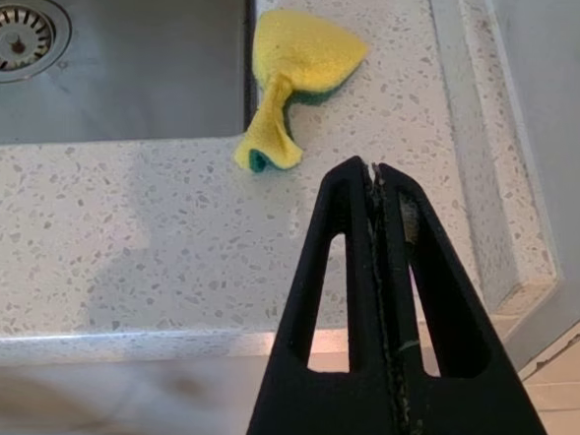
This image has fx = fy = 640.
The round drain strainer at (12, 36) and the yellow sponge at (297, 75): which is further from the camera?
The round drain strainer
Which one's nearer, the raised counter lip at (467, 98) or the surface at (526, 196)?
The surface at (526, 196)
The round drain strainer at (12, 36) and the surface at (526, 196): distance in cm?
55.9 centimeters
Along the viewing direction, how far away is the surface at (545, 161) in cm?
22.6 centimeters
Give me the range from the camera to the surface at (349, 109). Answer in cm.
30.0 centimeters
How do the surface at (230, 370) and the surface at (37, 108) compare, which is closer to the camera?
The surface at (230, 370)
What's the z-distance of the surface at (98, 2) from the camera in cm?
64.4 centimeters
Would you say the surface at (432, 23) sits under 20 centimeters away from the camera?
No
